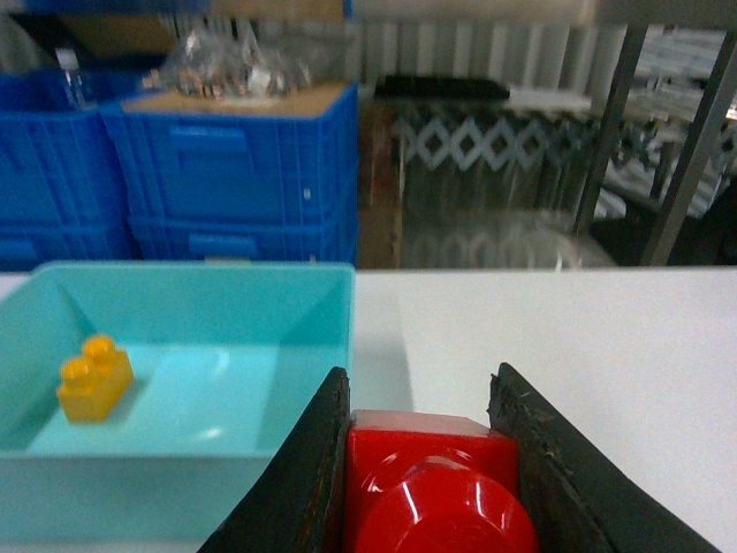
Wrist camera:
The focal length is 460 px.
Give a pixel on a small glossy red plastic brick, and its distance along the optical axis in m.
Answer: (432, 491), 0.07 m
